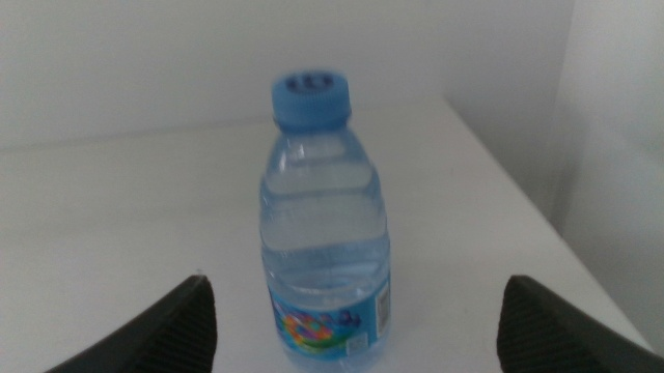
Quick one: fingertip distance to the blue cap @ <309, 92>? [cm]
8.3

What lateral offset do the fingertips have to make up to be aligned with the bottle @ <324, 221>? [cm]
1.0 left

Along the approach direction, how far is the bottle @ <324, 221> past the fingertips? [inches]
3.3

